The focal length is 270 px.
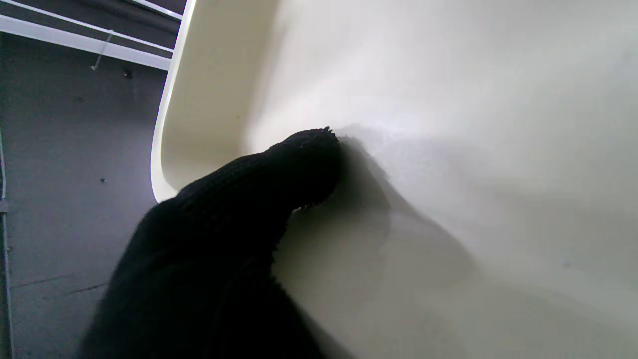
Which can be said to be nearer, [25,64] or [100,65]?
[25,64]

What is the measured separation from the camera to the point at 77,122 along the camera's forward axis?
2660mm

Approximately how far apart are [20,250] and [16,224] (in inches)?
8.75

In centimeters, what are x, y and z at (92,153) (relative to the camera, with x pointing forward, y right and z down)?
(268.0, -217.3, -29.2)

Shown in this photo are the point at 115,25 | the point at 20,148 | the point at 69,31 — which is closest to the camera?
the point at 20,148

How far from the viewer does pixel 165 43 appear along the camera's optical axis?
10.683 feet

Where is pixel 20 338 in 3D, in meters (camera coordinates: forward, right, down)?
(2.081, -2.294, 1.220)

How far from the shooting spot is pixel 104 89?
2878 mm

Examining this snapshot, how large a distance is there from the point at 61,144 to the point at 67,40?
41.68 inches

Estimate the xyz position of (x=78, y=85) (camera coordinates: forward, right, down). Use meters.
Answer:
(2.731, -2.377, -0.992)

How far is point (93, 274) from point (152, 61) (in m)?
2.406

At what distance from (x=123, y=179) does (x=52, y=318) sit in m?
1.318

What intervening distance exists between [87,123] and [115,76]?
0.636m

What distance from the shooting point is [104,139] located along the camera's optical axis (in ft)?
9.103

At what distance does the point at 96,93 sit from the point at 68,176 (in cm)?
92.7

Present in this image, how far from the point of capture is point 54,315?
7.329ft

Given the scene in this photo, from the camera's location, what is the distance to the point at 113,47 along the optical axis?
115.23 inches

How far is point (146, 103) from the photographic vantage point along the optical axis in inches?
122.69

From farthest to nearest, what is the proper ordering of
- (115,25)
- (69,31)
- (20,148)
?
(115,25), (69,31), (20,148)

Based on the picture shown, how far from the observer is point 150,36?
10.280 ft

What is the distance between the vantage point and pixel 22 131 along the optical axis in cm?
237.9

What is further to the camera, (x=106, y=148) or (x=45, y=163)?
(x=106, y=148)
